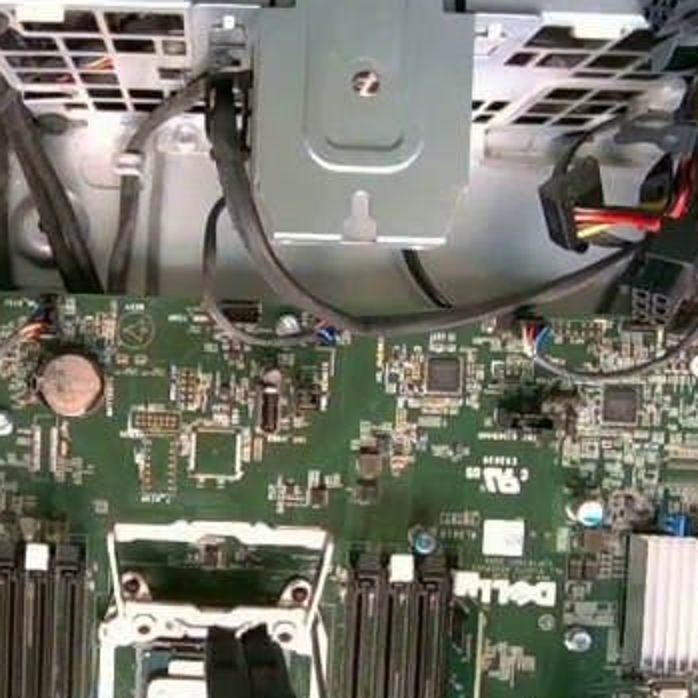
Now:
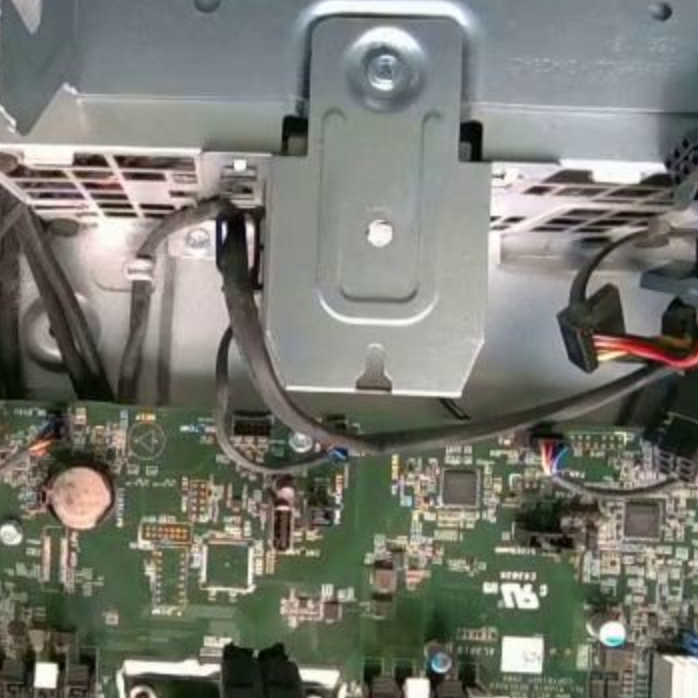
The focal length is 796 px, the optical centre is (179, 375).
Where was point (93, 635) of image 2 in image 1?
[82, 523]
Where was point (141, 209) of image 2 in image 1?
[130, 97]
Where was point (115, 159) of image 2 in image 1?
[104, 17]
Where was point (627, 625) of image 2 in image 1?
[604, 506]
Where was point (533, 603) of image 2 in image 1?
[513, 487]
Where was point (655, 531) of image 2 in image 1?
[632, 416]
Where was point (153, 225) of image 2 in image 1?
[141, 119]
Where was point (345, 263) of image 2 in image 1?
[331, 112]
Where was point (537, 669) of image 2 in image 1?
[517, 551]
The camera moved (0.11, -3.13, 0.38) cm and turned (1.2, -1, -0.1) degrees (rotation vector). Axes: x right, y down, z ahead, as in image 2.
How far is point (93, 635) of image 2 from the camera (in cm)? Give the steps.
In image 1: (82, 523)
Lens distortion: small
Without the rotation = (82, 523) rotated by (-1.2, 1, 0.1) degrees = (95, 540)
Shift in y = 540 - 635 = -95 px
Pixels from centre = 540 - 375 = 165 px
Depth = (focal length * move down - pixels from centre * move ahead) / shift = (796 * (-3.13) - 165 * 0.38) / (-95) = (-2491.48 - 62.7) / (-95) = -2554.18 / (-95) = 26.9 cm
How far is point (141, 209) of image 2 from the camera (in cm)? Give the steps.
In image 1: (130, 97)
Lens distortion: small
Without the rotation = (130, 97) rotated by (-1.2, 1, 0.1) degrees = (145, 116)
Shift in y = 116 - 209 = -93 px
Pixels from centre = 116 - 375 = -259 px
Depth = (focal length * move down - pixels from centre * move ahead) / shift = (796 * (-3.13) - (-259) * 0.38) / (-93) = (-2491.48 - (-98.42)) / (-93) = -2393.06 / (-93) = 25.7 cm
